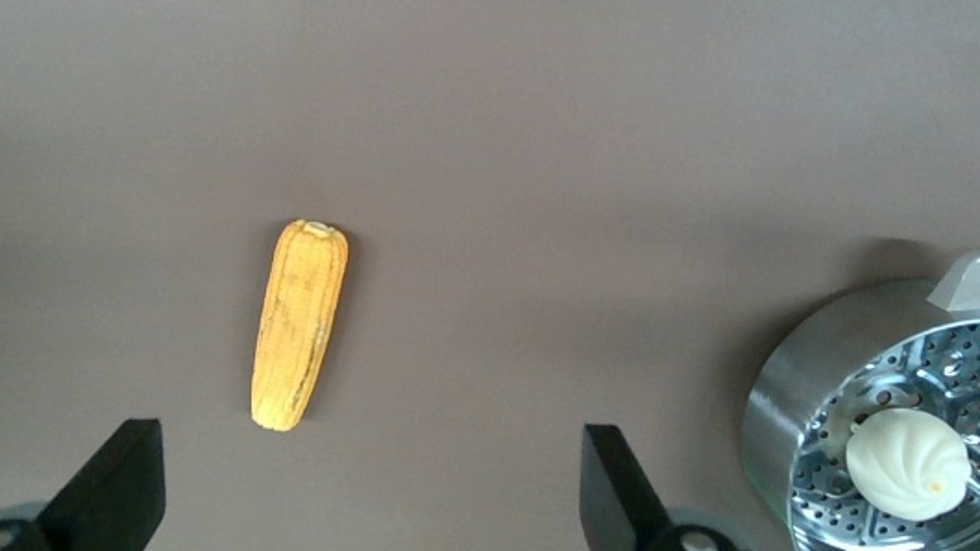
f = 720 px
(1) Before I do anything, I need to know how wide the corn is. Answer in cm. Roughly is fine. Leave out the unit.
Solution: 5
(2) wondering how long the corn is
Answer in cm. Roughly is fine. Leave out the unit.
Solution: 15
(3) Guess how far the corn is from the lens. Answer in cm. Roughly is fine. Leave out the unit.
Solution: 48
